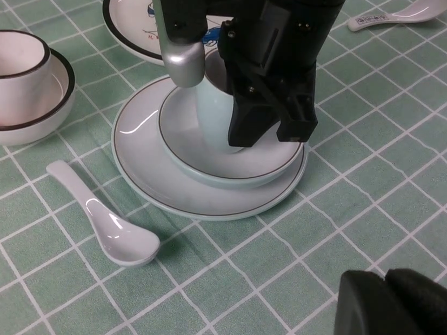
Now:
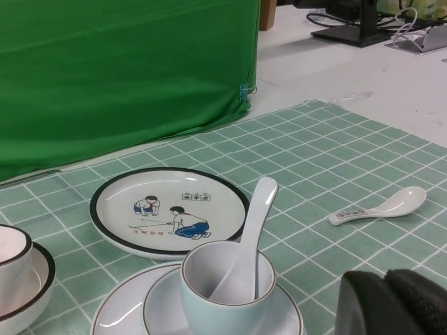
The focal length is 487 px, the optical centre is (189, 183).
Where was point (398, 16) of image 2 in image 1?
out of view
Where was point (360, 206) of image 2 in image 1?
[383, 10]
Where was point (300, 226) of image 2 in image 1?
hidden
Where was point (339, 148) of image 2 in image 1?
out of view
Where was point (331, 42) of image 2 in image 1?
out of view
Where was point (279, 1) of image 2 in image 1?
out of view
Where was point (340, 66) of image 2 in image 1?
out of view
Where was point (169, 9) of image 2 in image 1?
out of view
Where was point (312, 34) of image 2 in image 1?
out of view
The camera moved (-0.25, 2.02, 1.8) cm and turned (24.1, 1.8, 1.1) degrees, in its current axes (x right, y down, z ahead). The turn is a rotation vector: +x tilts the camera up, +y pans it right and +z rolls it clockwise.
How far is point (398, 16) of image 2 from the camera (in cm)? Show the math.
In image 1: out of view, so can't triangulate
Depth ≈ 163.8 cm
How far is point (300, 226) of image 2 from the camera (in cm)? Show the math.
In image 1: hidden, so can't triangulate
Depth ≈ 59.3 cm
